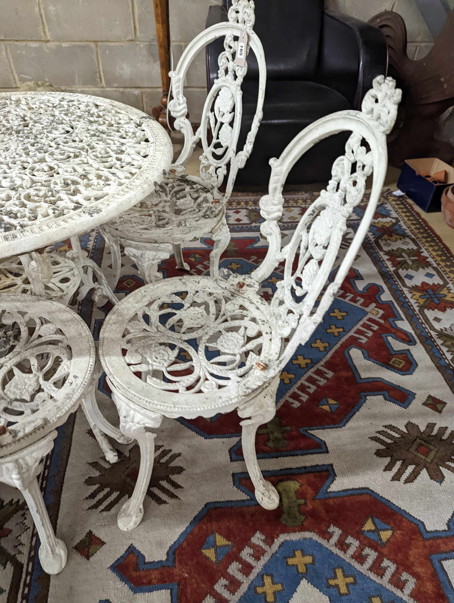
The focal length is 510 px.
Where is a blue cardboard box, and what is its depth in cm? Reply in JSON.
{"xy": [422, 184], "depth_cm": 203.9}
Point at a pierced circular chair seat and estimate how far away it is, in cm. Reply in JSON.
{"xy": [188, 345], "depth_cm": 96.7}
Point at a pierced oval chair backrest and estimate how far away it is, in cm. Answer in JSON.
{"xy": [325, 213], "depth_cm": 85.2}
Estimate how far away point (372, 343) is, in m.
1.44
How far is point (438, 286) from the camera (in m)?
1.65
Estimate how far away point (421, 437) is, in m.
1.21
